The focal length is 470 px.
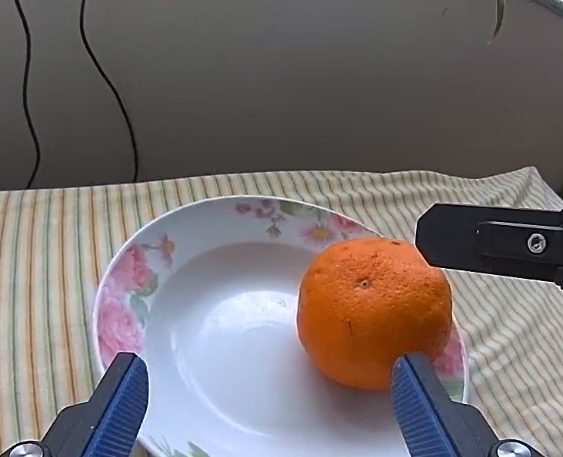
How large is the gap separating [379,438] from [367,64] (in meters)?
0.410

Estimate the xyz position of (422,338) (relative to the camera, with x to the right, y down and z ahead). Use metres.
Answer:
(0.059, 0.046, 0.188)

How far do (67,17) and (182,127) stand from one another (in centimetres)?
17.3

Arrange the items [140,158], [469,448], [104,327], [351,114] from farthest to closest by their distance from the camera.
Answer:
[351,114] > [140,158] > [104,327] > [469,448]

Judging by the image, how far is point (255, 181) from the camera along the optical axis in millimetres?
337

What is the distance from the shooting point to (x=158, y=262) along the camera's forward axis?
228 mm

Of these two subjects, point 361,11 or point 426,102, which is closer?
point 361,11

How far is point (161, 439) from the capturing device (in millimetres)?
156

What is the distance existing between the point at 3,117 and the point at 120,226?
0.214 meters

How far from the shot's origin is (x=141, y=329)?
0.659 ft

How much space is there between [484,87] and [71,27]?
497mm

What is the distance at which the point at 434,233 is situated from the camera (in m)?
0.133

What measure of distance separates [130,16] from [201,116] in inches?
5.35

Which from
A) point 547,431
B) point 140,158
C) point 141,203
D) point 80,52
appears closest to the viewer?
point 547,431

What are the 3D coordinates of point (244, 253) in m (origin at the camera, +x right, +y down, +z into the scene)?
(-0.020, 0.014, 0.260)

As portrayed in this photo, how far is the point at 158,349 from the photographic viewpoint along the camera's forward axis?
0.202m

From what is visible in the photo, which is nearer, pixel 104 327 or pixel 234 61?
pixel 104 327

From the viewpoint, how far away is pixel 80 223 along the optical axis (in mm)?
268

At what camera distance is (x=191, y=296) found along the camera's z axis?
0.234 metres

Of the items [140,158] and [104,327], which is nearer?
[104,327]

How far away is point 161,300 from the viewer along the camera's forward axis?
0.221 meters

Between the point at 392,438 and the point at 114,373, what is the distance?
0.139m

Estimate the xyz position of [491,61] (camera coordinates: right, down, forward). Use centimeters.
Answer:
(26.9, -21.5, 53.8)
